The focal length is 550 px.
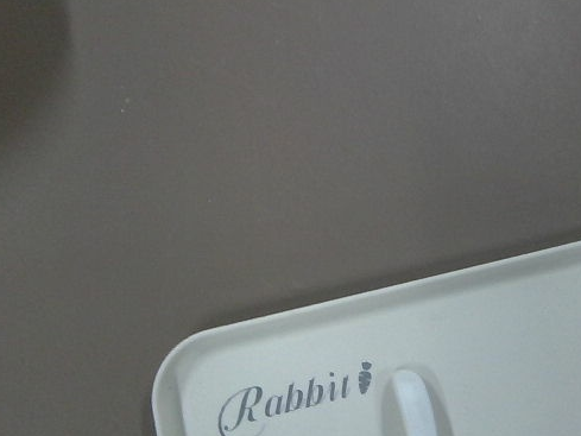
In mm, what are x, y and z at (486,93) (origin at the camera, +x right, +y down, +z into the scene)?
(121, -77, 340)

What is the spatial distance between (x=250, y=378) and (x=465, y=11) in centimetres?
26.2

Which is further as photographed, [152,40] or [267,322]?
[152,40]

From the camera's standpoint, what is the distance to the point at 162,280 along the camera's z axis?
0.31m

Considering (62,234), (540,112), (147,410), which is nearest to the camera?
(147,410)

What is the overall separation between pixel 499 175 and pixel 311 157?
0.11m

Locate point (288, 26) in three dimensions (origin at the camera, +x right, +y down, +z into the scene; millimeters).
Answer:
(-1, -118, 349)

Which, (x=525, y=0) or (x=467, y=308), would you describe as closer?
(x=467, y=308)

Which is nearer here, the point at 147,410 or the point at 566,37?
the point at 147,410

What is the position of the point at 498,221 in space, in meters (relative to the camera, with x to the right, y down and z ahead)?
(0.123, 0.002, 0.322)

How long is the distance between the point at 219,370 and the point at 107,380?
0.198 ft

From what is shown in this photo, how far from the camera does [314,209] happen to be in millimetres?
322

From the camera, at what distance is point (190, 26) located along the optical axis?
1.142 ft

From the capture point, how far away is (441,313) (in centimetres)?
30.8

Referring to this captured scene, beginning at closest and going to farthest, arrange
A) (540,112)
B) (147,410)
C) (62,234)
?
(147,410)
(62,234)
(540,112)

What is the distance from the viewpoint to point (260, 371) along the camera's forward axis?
0.982 ft

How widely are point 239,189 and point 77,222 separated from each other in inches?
3.67

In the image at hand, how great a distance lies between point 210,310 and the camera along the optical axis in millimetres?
308

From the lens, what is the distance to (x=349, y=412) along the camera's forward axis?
0.29 m

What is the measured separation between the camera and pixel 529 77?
34.3 centimetres

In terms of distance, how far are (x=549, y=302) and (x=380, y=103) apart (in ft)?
0.50

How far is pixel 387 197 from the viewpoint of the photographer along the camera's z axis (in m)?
0.32

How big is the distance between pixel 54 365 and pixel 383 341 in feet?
0.59
